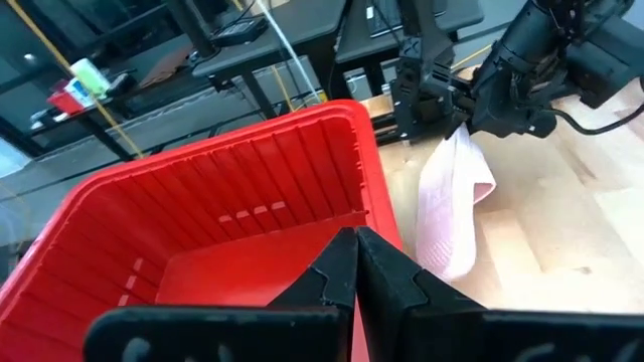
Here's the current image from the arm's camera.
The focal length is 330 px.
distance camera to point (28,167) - 4348mm
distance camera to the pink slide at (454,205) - 413mm
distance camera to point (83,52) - 3727mm
